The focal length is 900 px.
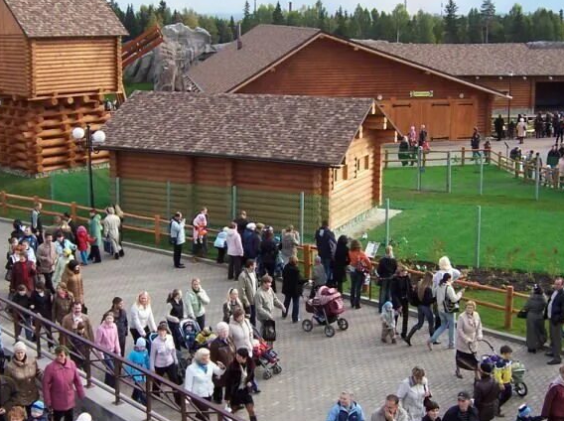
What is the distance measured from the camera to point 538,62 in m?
57.7

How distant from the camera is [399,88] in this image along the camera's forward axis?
1863 inches

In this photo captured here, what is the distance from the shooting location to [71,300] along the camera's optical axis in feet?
51.9

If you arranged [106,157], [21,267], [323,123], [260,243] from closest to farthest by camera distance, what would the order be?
[21,267]
[260,243]
[323,123]
[106,157]

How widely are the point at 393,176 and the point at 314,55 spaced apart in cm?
1157

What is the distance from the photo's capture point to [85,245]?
23.2 meters

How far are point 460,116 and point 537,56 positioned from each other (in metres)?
13.3

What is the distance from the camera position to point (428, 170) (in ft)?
127

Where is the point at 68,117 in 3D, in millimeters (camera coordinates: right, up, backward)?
(-8664, 3756, -36115)

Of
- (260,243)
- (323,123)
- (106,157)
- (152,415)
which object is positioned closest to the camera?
(152,415)

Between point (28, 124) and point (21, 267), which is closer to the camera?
point (21, 267)

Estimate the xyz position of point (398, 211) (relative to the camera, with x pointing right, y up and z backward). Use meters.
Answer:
(3.69, -0.04, -28.67)

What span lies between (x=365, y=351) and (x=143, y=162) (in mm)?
12496

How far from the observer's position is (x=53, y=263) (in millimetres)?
20068

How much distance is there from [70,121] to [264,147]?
13.6 m

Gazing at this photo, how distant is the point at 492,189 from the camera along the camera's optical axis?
111ft

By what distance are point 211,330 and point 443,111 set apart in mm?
32738

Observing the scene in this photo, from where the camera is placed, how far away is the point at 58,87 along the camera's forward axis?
34.5 meters

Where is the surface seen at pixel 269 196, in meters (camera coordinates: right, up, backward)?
(-0.35, 0.41, -25.50)

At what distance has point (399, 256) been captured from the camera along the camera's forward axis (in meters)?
23.4

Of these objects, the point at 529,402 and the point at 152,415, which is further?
the point at 529,402

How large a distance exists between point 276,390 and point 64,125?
2299 cm

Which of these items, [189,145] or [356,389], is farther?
[189,145]
